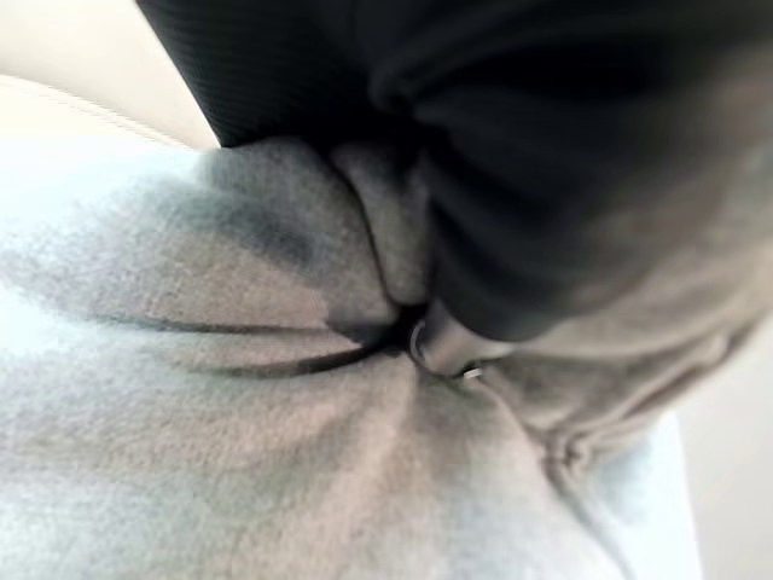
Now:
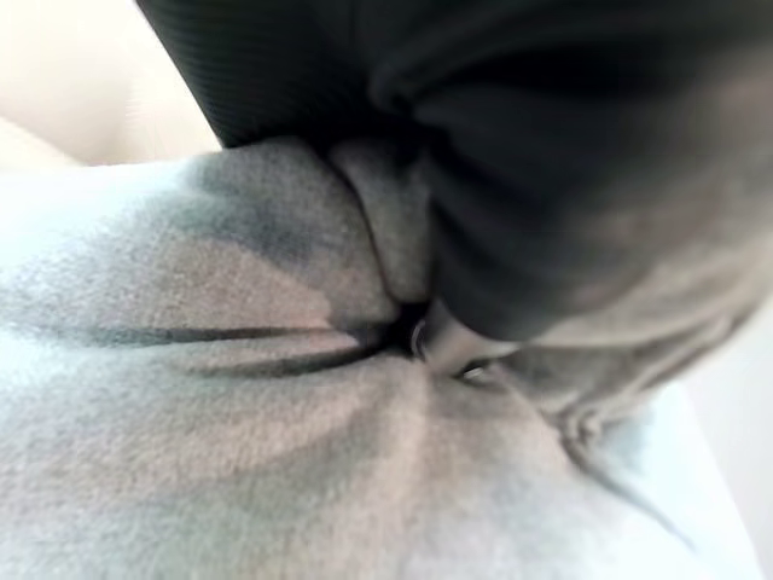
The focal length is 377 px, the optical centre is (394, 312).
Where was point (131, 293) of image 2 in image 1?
moved
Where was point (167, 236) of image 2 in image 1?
moved
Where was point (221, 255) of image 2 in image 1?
moved
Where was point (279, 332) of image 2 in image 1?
moved
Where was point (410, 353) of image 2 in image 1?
moved
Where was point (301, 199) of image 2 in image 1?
moved
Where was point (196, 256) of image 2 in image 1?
moved
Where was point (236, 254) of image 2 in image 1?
moved
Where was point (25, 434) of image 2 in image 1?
moved
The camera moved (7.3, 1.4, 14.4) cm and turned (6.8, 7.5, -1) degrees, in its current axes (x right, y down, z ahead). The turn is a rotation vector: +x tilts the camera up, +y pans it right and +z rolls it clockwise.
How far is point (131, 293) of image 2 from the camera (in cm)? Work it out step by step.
Match in image 1: it moved, so can't triangulate
Depth ≈ 6.8 cm
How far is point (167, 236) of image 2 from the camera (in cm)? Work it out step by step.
Match in image 1: it moved, so can't triangulate
Depth ≈ 6.8 cm
